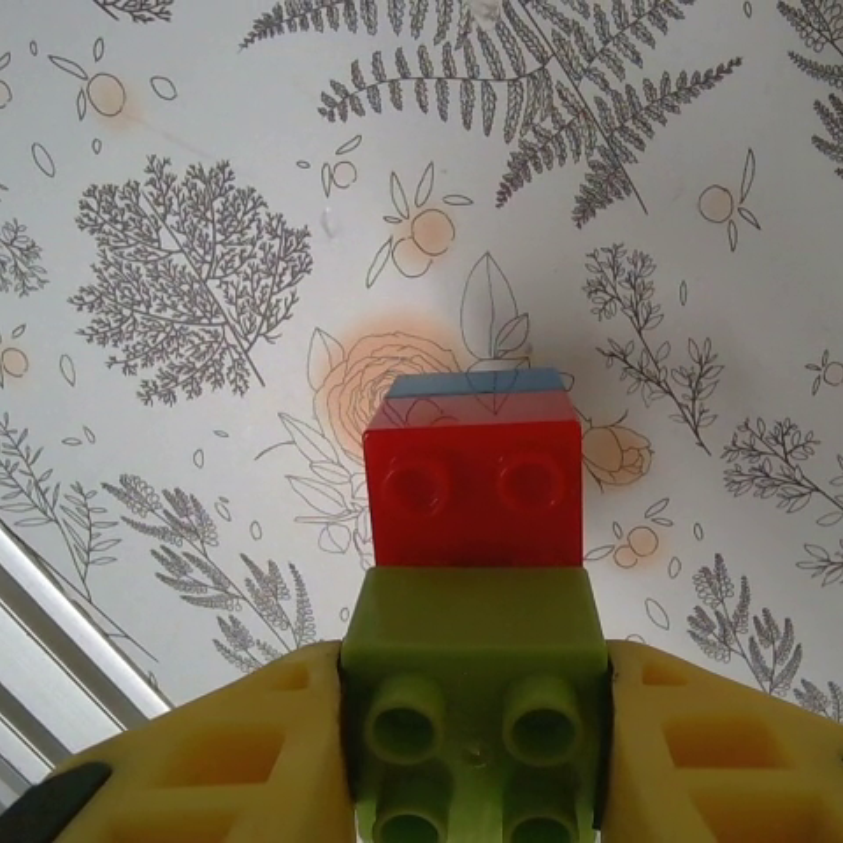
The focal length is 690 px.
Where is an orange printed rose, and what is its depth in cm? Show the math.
Location: (348, 396)
Edges: (326, 430), (424, 340)
Span in the image = √((424 - 326)² + (430 - 340)²) = 133 px
Physical span ≈ 3.5 cm
Distance = focal length · physical span / span in the image = 690 · 3.5 / 133 = 18.2 cm
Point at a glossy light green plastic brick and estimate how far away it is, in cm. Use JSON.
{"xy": [473, 668], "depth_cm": 8.2}
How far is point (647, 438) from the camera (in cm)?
17.7
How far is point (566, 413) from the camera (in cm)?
10.1
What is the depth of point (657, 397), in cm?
17.3
